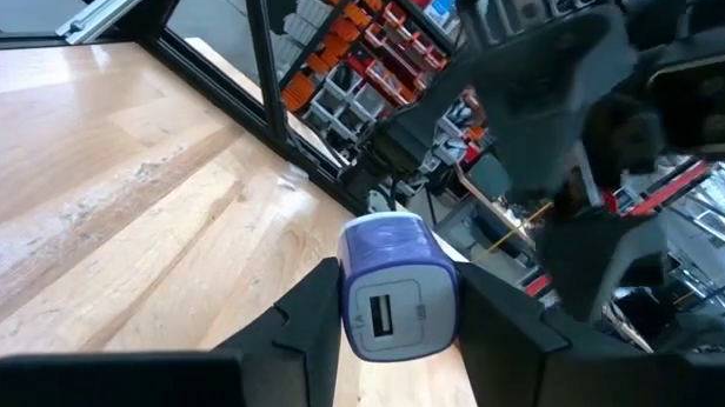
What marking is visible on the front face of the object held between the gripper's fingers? The front face bears a dark rectangular port with a faint outlined square beside it.
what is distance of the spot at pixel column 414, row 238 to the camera Around 9.8 cm.
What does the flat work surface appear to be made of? Light-coloured wood.
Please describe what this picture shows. A black gripper holds a small white and purple block with a rectangular port above a wooden surface, with a cluttered workshop featuring orange and grey bins in the background.
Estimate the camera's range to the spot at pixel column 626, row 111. Estimated at 18.5 cm.
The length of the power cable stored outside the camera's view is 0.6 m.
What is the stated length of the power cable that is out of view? 0.6 m.
